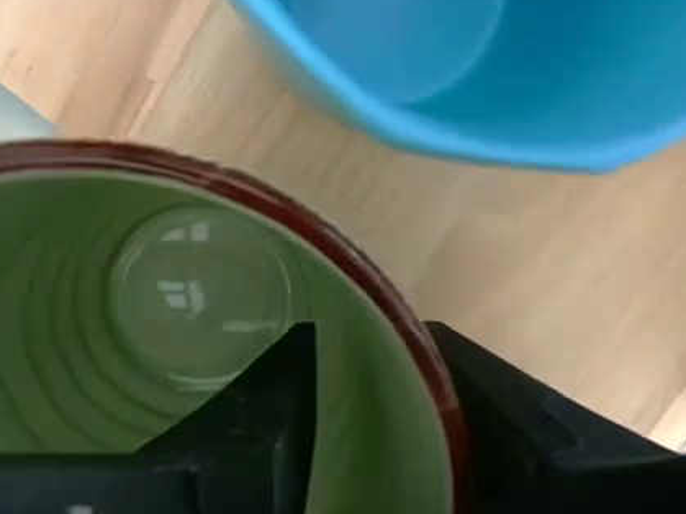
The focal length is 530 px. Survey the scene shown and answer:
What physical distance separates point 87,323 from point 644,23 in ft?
0.438

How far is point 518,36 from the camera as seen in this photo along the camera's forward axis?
0.140 m

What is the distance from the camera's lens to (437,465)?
0.239ft

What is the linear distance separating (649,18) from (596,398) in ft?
0.438

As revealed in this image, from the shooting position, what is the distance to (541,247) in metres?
0.172

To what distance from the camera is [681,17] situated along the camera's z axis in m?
0.085

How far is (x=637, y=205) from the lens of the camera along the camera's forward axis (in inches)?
6.78

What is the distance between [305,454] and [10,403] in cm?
6.0

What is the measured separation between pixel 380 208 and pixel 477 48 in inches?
2.15

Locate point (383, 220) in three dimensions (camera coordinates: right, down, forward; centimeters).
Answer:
(1.2, -1.1, 16.5)

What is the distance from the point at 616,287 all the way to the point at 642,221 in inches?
0.89

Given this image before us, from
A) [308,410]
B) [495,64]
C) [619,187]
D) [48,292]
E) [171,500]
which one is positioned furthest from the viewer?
[619,187]

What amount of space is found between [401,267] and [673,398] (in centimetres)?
10.9

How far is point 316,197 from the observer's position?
161 millimetres

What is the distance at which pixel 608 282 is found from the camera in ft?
0.579

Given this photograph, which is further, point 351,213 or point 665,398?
point 665,398

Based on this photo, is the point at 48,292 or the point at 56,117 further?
the point at 56,117

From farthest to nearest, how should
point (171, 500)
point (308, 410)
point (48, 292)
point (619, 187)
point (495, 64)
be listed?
point (619, 187)
point (495, 64)
point (48, 292)
point (308, 410)
point (171, 500)

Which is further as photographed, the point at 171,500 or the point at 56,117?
the point at 56,117

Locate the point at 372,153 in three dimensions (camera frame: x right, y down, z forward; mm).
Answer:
(9, -31, 160)

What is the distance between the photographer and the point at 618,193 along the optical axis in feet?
0.560

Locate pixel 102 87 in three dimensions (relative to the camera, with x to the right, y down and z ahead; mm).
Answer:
(-88, -62, 190)

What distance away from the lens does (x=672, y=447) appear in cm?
24.5
